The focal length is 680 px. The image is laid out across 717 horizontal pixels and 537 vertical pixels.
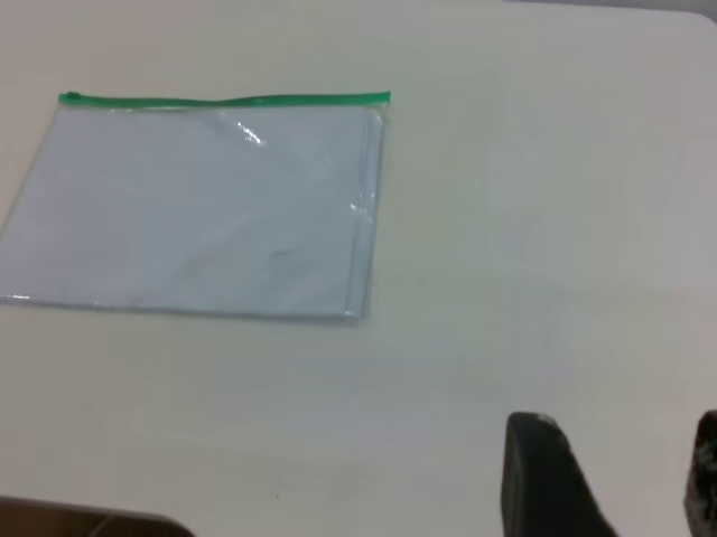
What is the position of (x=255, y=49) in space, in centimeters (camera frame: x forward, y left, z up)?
(68.8, 9.7, 22.6)

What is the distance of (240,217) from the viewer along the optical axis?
0.58 m

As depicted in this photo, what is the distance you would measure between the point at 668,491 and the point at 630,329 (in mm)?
119

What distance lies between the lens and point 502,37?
0.69 m

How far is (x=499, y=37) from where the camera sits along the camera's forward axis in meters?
0.69

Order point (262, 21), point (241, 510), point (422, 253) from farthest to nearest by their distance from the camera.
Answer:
point (262, 21)
point (422, 253)
point (241, 510)

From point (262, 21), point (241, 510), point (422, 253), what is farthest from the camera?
point (262, 21)

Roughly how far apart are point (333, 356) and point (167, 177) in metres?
0.23

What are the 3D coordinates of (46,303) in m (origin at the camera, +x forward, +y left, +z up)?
(0.547, 0.243, -0.023)

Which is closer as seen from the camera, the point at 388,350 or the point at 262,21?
the point at 388,350

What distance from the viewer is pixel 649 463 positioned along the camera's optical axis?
46.9 centimetres

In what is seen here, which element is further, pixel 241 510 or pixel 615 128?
pixel 615 128

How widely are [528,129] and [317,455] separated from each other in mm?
350

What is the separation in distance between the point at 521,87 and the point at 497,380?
0.30 m

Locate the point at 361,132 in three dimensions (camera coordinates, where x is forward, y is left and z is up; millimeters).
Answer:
(626, -8, 131)

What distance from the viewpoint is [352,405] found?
497mm

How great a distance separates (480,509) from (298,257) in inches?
9.34

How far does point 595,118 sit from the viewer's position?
627mm

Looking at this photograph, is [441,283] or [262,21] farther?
[262,21]

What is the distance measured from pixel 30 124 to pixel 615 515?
0.59 m

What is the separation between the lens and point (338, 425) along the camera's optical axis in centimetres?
49.0

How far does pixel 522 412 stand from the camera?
1.600 ft

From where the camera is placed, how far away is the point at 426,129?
62.7 cm
